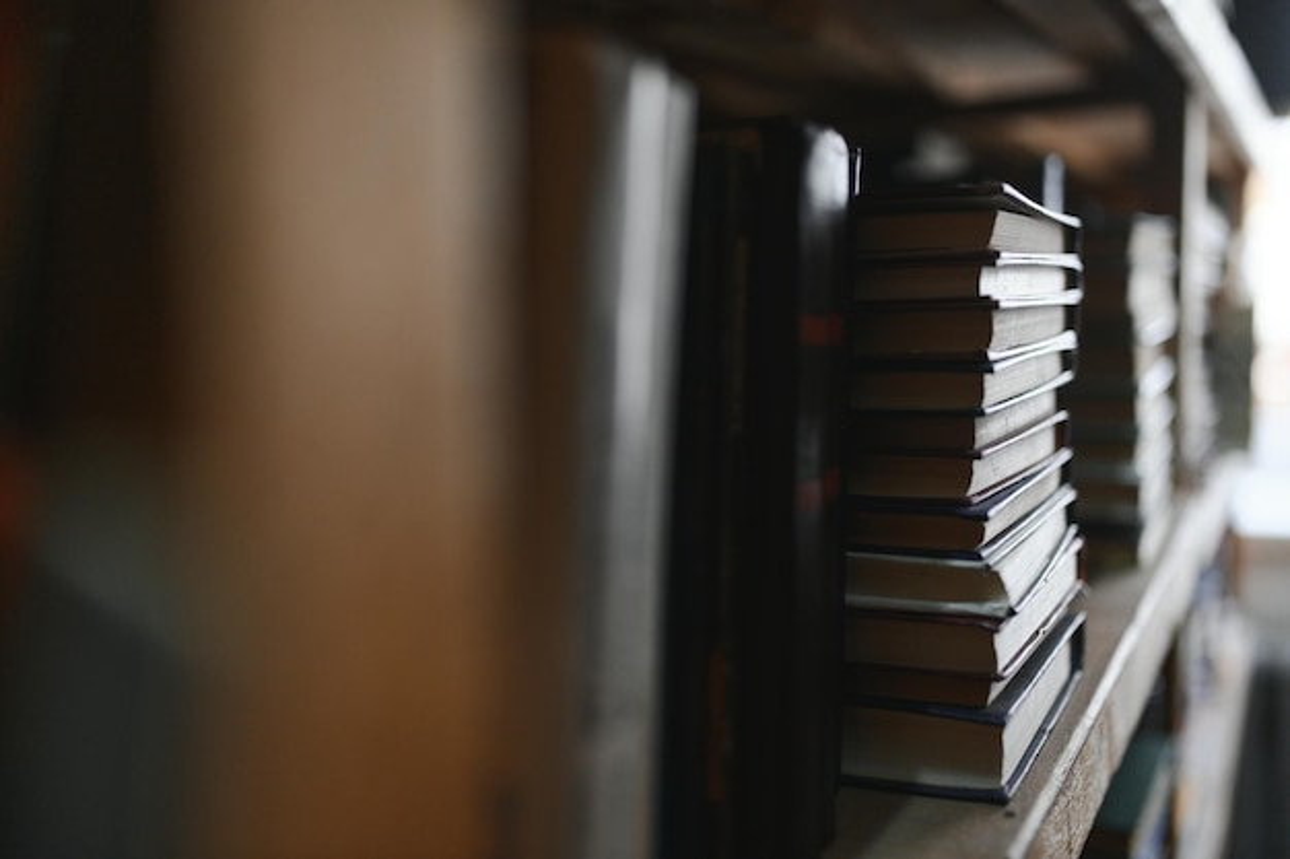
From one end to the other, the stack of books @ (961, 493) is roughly 34.3 centimetres.
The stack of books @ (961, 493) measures 12.6 centimetres across.
